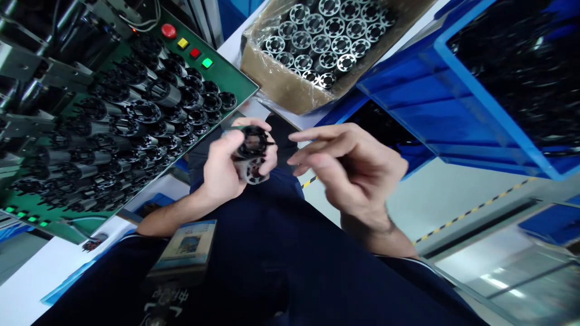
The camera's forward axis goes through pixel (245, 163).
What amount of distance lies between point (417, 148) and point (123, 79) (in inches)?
30.19

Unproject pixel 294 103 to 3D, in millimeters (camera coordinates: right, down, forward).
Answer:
(135, -218, 392)

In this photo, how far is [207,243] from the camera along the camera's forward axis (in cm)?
19.7

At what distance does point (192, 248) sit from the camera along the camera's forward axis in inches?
7.54

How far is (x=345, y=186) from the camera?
123mm

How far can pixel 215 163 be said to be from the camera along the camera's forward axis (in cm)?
13.9

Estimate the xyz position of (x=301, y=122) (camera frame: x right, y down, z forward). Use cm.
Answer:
(19.1, -18.6, 48.8)

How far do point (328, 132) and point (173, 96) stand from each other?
25.6 centimetres

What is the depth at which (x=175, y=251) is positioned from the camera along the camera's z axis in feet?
0.620

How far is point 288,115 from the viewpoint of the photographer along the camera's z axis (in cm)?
48.2

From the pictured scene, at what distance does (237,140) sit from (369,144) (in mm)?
110

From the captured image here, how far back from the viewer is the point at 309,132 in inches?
5.70

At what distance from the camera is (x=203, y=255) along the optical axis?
0.584ft

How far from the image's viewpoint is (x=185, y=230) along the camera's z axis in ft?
0.759

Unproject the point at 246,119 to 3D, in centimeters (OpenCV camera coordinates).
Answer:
(0.2, -6.9, 17.0)

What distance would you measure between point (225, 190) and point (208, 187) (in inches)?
0.76
